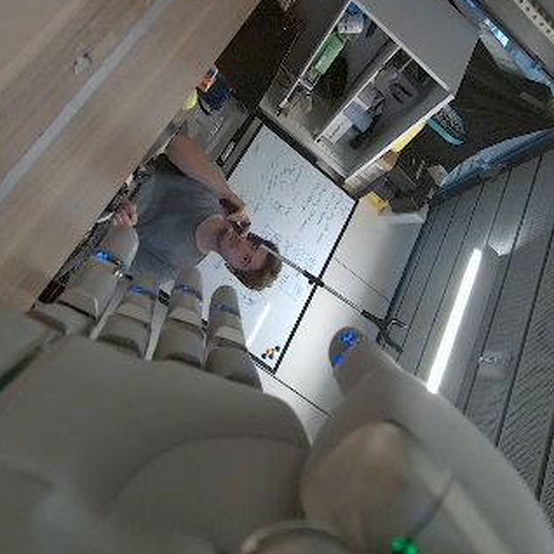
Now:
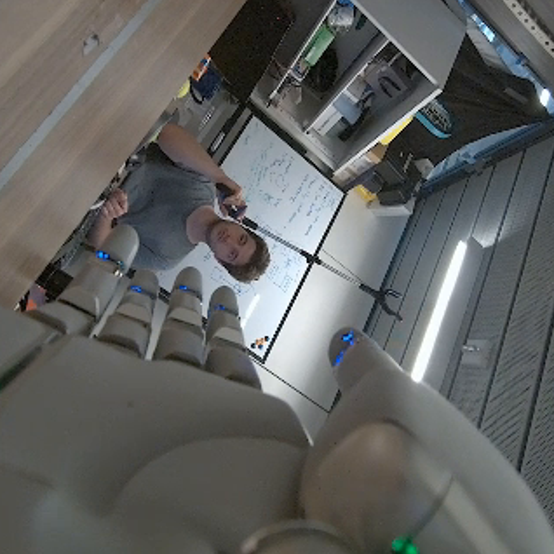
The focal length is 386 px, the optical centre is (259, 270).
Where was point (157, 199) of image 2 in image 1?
[167, 209]
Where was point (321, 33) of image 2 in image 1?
[331, 42]
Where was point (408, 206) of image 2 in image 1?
[421, 213]
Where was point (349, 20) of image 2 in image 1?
[359, 27]
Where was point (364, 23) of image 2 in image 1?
[374, 30]
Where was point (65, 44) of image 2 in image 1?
[53, 64]
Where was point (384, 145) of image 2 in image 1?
[396, 152]
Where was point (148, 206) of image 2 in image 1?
[158, 217]
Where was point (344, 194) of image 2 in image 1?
[355, 201]
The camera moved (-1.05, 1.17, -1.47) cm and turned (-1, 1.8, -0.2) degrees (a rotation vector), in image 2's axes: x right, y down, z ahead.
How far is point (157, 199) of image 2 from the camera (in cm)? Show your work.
In image 1: (167, 209)
Lens distortion: small
With the camera's turn undone = (167, 209) rotated by (1, -1.8, 0.2) degrees = (154, 201)
Disparity in x = 154 - 157 = -3 px, too small to triangulate
Depth ≈ 150.2 cm
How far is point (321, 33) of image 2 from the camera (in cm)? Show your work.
In image 1: (331, 42)
Lens distortion: small, but non-square pixels can throw off triangulation
Depth ≈ 204.4 cm
